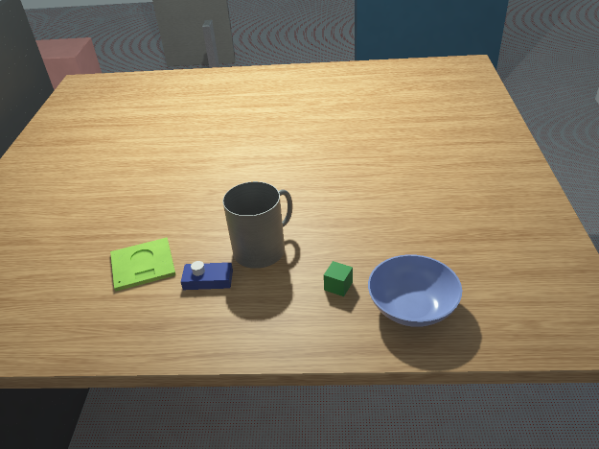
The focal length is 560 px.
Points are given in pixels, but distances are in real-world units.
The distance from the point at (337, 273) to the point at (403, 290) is 11.3 cm.
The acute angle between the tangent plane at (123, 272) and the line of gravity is 90 deg.
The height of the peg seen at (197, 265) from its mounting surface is 1.4 cm.
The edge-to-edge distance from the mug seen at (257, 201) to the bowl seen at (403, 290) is 18.0 cm.
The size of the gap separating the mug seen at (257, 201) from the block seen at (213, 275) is 1.8 cm.
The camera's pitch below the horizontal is 40 deg.
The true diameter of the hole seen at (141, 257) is 4.2 cm.
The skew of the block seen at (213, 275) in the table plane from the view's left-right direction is 0 deg.
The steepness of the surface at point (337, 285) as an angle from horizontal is 89 deg.
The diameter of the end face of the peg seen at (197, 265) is 2.2 cm.
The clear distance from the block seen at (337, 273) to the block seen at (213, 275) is 16.2 cm.
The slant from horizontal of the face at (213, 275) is 2 deg.
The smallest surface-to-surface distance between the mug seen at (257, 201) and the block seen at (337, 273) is 10.6 cm.
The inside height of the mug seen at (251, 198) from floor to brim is 11.3 cm.
